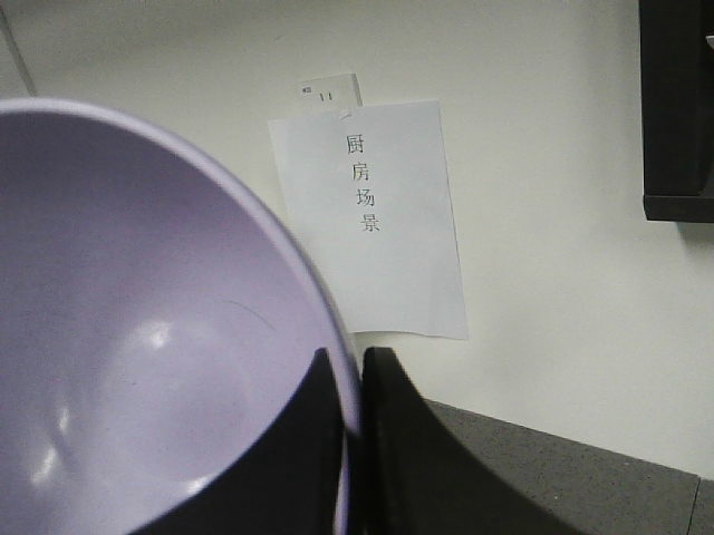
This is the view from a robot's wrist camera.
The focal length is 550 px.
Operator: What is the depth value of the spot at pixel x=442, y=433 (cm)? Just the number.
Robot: 8.4
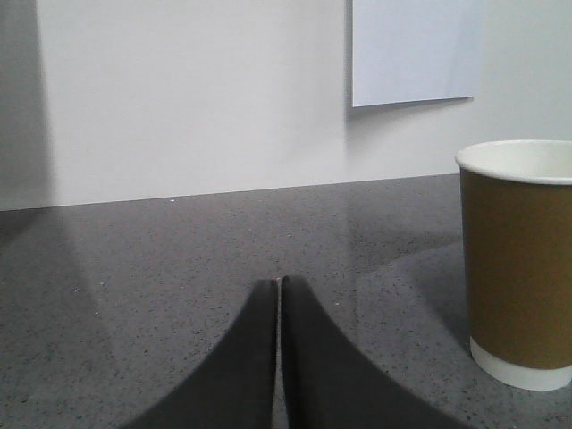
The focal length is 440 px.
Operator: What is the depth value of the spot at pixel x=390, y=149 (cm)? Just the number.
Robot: 64.9
